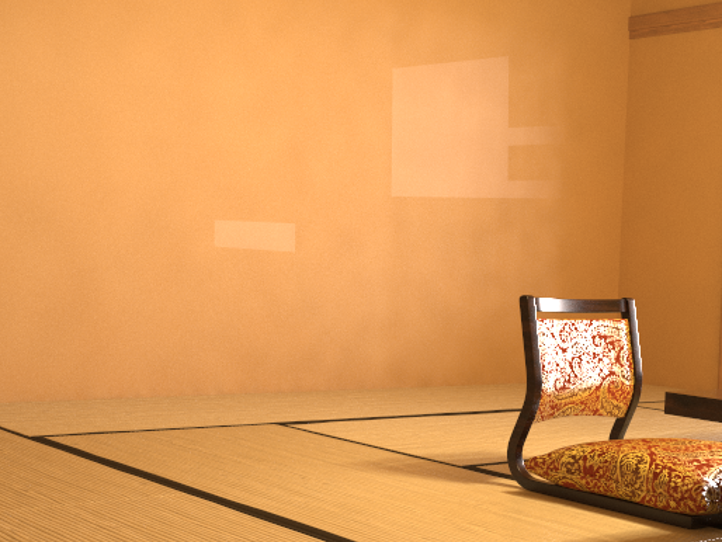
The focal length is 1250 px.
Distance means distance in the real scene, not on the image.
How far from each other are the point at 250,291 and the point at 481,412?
1.14 meters

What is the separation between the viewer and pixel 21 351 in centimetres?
483

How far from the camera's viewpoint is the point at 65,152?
193 inches

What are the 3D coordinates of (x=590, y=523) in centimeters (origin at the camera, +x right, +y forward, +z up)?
(57, 312, -62)

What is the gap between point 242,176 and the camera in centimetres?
546

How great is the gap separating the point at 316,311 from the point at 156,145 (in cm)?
112

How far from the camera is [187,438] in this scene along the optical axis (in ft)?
13.6

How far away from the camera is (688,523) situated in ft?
10.2

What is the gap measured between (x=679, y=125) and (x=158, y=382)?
10.8 ft

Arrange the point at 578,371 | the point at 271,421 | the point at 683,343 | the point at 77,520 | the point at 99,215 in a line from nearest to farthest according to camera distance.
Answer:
the point at 77,520 < the point at 578,371 < the point at 271,421 < the point at 99,215 < the point at 683,343

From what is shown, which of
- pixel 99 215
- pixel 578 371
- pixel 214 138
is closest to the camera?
pixel 578 371

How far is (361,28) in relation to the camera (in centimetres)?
586

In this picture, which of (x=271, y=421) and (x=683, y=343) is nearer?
(x=271, y=421)

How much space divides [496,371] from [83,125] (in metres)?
2.64

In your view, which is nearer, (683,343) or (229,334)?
(229,334)

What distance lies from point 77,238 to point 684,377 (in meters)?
3.47

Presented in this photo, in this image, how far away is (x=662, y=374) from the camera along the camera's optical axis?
6886mm

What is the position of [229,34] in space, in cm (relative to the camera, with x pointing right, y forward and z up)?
(-57, 539, 103)

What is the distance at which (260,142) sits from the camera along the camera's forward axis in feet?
18.1

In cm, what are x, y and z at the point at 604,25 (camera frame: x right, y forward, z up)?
(136, 697, 137)

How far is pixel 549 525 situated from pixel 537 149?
12.6 feet

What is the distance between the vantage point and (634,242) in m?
7.05

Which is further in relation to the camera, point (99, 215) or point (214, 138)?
point (214, 138)
